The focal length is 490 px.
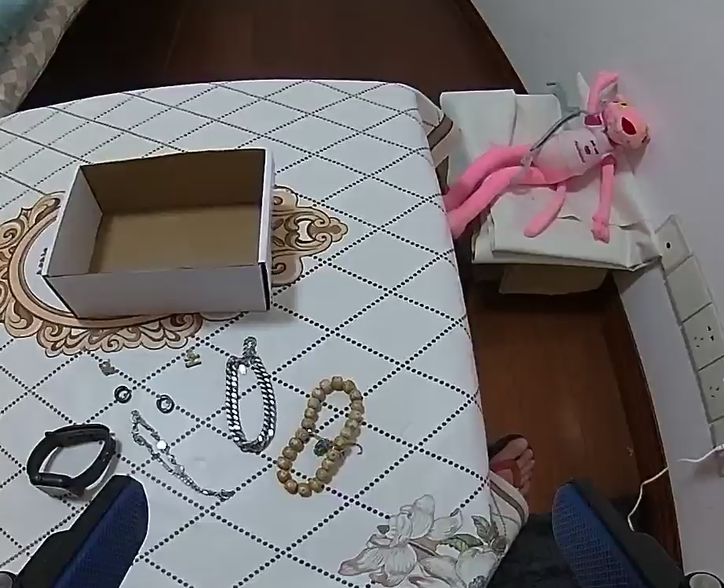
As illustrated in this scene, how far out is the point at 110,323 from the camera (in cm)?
37.3

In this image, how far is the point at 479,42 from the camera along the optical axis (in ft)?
4.62

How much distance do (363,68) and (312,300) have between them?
3.584ft

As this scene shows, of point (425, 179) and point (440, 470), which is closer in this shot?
point (440, 470)

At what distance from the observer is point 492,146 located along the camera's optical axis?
2.839 ft

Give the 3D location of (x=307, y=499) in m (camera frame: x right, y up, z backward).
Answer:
(-0.039, -0.146, -0.323)

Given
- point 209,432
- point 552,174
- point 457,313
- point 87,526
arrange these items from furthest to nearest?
point 552,174, point 457,313, point 209,432, point 87,526

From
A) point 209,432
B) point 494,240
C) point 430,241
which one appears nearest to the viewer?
point 209,432

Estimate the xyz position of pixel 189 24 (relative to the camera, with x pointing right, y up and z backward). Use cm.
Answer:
(-54.9, 89.9, -135.1)

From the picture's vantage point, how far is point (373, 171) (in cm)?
48.2

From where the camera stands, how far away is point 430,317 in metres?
0.41

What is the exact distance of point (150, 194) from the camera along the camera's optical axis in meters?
0.42

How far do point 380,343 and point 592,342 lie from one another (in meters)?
0.69

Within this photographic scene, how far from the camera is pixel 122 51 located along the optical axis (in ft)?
4.14

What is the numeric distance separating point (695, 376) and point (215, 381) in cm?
73.5

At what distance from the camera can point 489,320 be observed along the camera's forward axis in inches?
35.81

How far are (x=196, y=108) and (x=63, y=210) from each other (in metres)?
0.23

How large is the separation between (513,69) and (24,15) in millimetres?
1194

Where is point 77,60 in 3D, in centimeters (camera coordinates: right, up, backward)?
(-88.9, 77.2, -123.3)

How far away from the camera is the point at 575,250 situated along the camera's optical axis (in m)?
0.78

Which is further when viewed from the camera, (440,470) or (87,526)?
(440,470)

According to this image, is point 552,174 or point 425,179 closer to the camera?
point 425,179

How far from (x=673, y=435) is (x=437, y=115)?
2.182ft
